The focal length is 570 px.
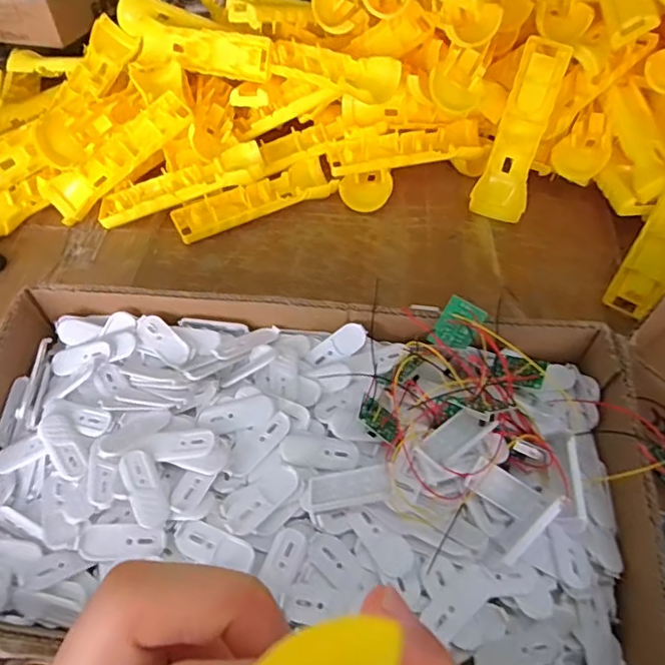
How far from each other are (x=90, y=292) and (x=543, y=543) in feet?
1.13

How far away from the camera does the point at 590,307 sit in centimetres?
49.9

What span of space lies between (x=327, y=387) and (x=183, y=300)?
0.398 ft

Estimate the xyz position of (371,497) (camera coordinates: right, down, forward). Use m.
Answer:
(0.022, 0.092, 0.316)

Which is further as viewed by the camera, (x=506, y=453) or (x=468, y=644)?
(x=506, y=453)

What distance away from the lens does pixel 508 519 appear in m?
0.33

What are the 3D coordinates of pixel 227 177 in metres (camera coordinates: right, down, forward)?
(-0.099, -0.146, 0.533)

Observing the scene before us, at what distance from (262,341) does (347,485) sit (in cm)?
13.0

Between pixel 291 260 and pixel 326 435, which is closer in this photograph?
pixel 326 435

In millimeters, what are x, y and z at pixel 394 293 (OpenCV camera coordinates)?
(55, -34, 503)

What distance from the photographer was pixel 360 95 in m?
0.52

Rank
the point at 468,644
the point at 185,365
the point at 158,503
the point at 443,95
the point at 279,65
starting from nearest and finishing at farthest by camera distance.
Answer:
1. the point at 468,644
2. the point at 158,503
3. the point at 185,365
4. the point at 443,95
5. the point at 279,65

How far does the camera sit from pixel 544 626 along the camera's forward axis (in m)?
0.31

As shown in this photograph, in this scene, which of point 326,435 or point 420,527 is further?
point 326,435

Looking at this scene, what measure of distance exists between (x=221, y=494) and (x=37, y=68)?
616mm

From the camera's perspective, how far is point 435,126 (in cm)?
59.1

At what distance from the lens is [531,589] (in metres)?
0.31

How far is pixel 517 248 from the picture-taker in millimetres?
541

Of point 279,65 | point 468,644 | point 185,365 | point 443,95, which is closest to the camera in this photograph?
point 468,644

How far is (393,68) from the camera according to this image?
20.79 inches

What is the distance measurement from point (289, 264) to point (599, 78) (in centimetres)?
34.4

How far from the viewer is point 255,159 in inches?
21.95

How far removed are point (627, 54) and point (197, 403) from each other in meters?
0.53
